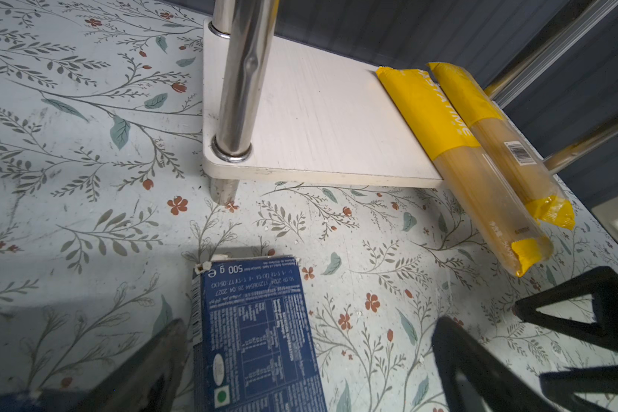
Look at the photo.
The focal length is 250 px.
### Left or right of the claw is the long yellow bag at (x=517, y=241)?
Right.

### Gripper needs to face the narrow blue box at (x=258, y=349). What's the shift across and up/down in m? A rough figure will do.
Left by 0.03 m, then down by 0.07 m.

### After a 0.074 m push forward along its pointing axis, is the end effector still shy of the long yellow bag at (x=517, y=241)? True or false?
True.

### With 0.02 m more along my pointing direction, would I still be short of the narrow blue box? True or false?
True.

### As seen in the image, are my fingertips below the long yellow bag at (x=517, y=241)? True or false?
True.

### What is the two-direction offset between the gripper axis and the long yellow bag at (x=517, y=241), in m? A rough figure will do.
Right by 0.19 m, then down by 0.05 m.

